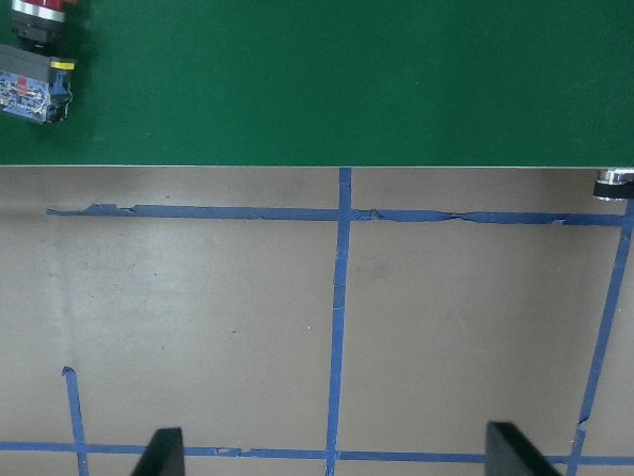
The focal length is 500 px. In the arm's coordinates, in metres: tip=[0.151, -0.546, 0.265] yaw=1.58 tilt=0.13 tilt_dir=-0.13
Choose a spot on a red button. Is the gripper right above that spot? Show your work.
Red button: pixel (34, 85)
Going straight down, the gripper lands at: (314, 250)
Offset right in the picture ~ -0.171 m
Offset up in the picture ~ 0.128 m
Picture right, in the arm's axes = (cos(yaw), sin(yaw)) = (cos(1.58), sin(1.58)) = (-0.009, 1.000)
Picture up, in the arm's axes = (-sin(yaw), cos(yaw)) = (-1.000, -0.009)
Move = offset right * picture right + offset up * picture up = -0.171 * (-0.009, 1.000) + 0.128 * (-1.000, -0.009) = (-0.126, -0.172) m
New position = tip + move = (0.151, -0.546) + (-0.126, -0.172) = (0.025, -0.718) m
Length of the move = sqrt((-0.126)**2 + (-0.172)**2) = 0.213 m
Lined up (within 0.02 m)? 0.213 >= 0.02, so no
